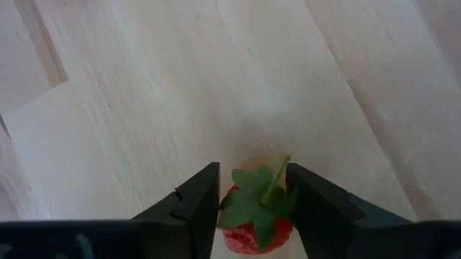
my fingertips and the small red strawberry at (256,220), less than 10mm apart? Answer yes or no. no
